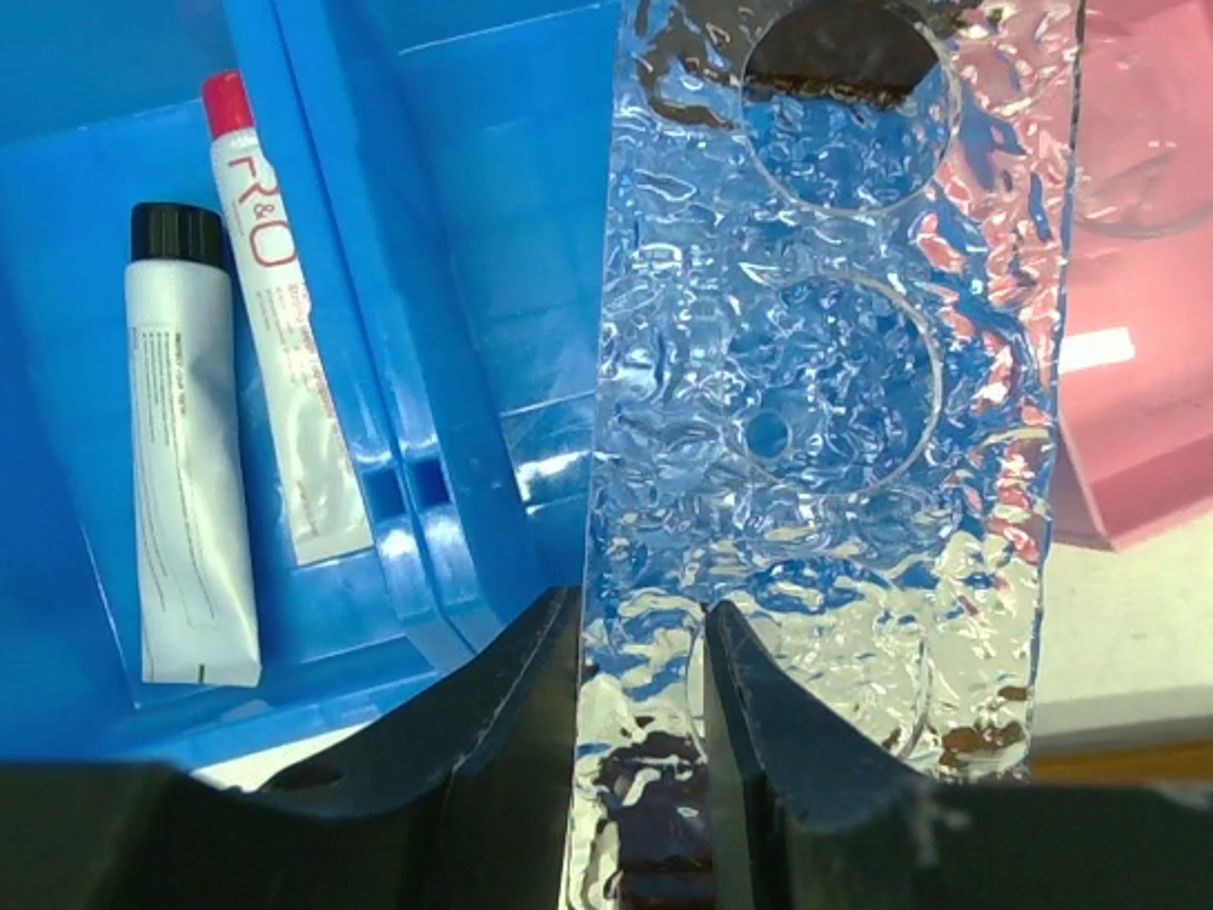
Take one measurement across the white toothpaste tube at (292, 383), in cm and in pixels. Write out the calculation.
Real size ~ 16.1 cm
Edges: (216, 77), (336, 556)
Size in pixels = sqrt((336 - 216)**2 + (556 - 77)**2) = 494 px
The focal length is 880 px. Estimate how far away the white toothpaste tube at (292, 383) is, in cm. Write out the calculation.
Distance = focal length * real size / size in pixels = 880 * 16.1 / 494 = 28.7 cm
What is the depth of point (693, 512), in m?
0.141
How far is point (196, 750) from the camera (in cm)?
26.5
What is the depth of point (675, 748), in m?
0.140
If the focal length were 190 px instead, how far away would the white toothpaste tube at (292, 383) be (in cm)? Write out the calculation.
Distance = focal length * real size / size in pixels = 190 * 16.1 / 494 = 6.2 cm
